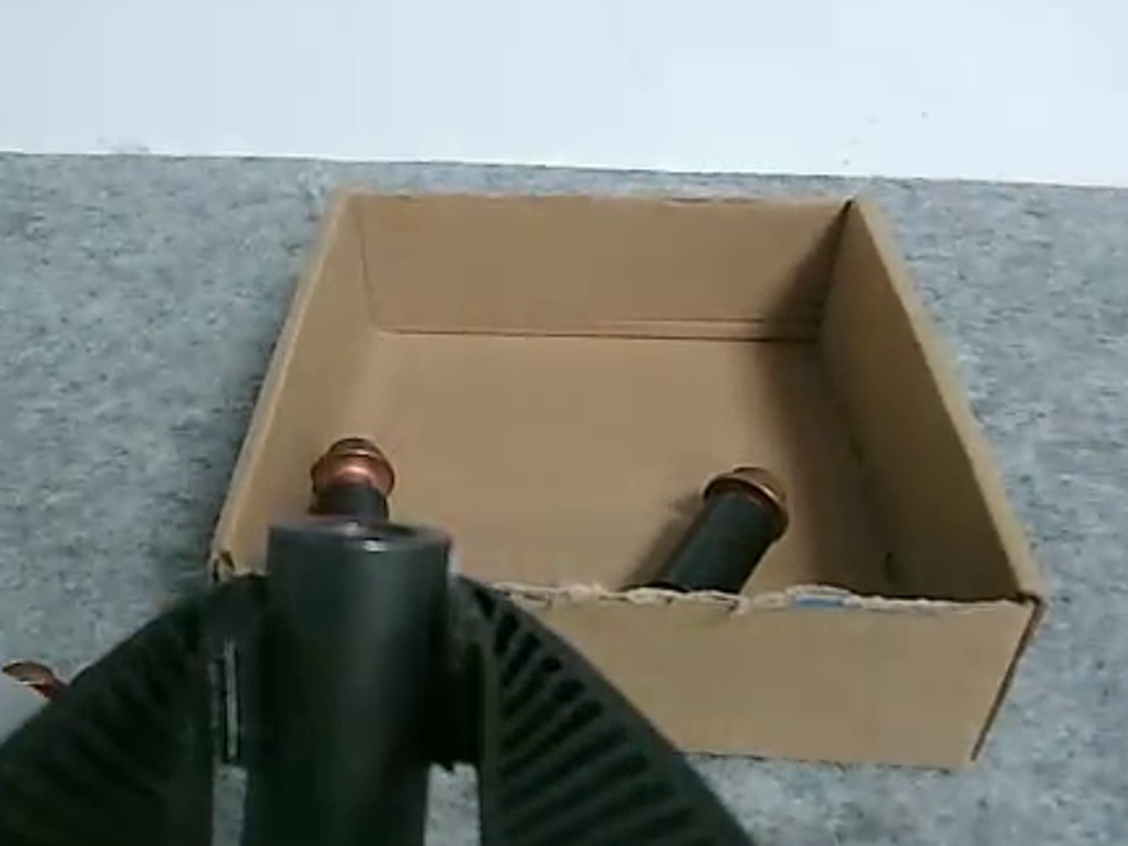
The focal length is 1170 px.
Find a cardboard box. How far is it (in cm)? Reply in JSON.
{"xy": [554, 359], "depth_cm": 36.3}
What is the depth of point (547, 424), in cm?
33.7
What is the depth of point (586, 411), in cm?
34.1
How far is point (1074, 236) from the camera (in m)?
0.418
